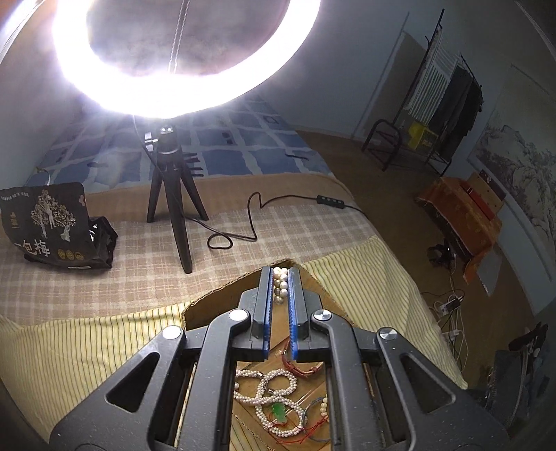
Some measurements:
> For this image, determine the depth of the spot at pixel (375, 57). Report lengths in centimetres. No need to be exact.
Its depth is about 134 cm.
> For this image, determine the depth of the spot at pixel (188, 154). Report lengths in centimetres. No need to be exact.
Its depth is about 53 cm.
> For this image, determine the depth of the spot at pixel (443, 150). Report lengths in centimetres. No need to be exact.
Its depth is about 183 cm.
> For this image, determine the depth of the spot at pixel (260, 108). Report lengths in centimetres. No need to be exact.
Its depth is about 97 cm.
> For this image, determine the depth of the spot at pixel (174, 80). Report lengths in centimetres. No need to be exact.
Its depth is about 15 cm.
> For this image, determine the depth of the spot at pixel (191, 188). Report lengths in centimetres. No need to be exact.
Its depth is about 30 cm.
